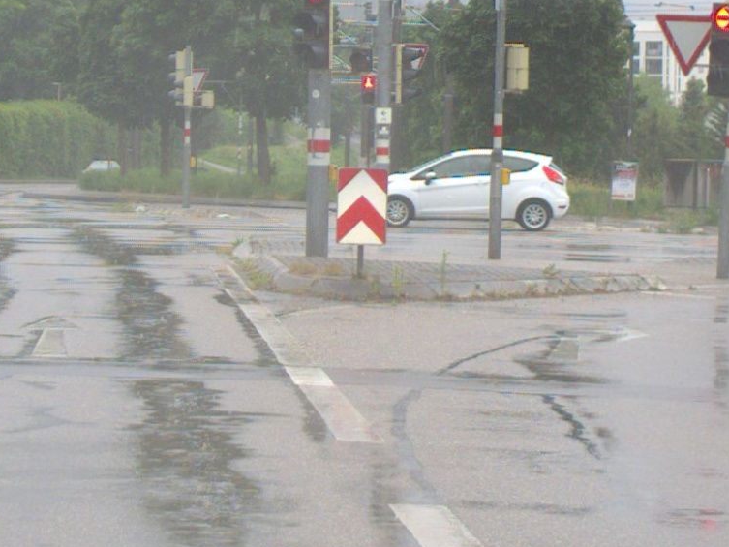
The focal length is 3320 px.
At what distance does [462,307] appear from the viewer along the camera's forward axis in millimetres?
31220

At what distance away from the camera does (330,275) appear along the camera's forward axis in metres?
33.1

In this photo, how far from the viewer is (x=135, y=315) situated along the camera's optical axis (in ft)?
133

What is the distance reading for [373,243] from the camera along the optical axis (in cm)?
3310

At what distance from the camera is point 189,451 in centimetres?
3300

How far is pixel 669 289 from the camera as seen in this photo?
36.6m

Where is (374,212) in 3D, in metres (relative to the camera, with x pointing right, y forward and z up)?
(0.10, 33.00, 0.60)

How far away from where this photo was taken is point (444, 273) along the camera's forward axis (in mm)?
32964

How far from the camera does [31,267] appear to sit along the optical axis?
131ft

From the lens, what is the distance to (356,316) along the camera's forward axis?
28.4m
